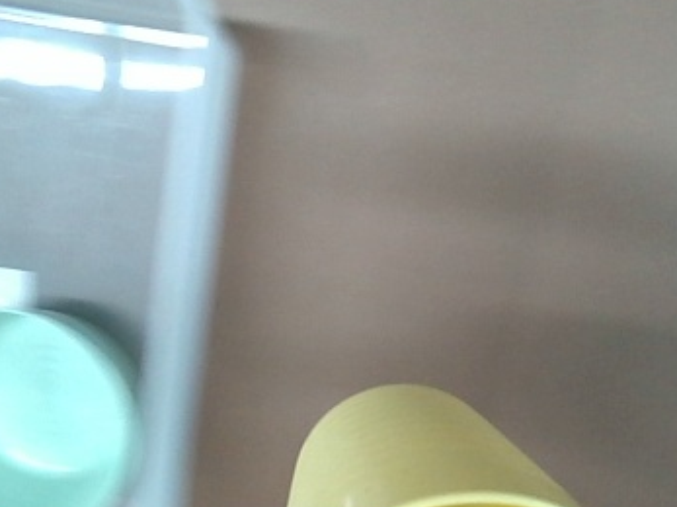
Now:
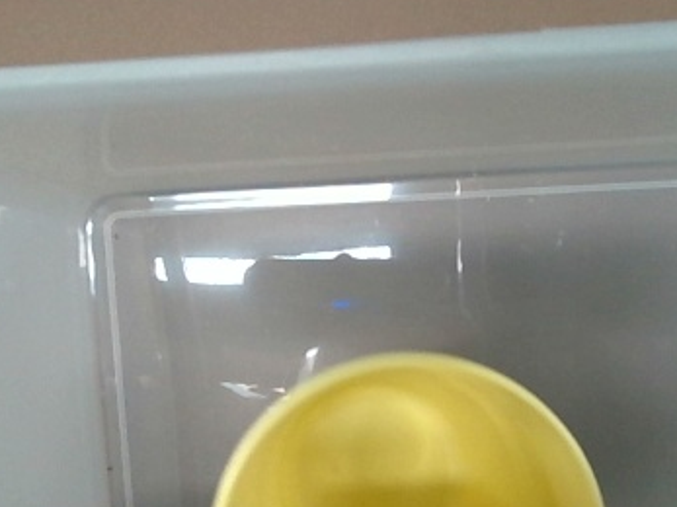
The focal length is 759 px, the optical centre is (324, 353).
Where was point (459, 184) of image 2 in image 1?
[8, 7]
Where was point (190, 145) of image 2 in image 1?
out of view
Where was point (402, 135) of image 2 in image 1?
out of view
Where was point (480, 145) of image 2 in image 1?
out of view
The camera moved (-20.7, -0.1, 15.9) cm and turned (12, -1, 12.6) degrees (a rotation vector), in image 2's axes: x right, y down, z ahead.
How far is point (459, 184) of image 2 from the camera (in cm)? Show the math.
Match in image 1: (8, 7)
Lens distortion: small
Without the rotation = (8, 7) rotated by (-12, 1, -12.6) degrees = (-5, 254)
Parallax in x = -5 - 459 = -464 px
Pixels from centre = -5 - 324 = -329 px
Depth = (focal length * move right - pixels from centre * move ahead) / parallax = (759 * (-20.7) - (-329) * 15.9) / (-464) = (-15711.3 - (-5231.1)) / (-464) = -10480.2 / (-464) = 22.6 cm
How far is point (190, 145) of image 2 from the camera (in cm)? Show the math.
Match in image 1: out of view, so can't triangulate
Depth: about 17.5 cm
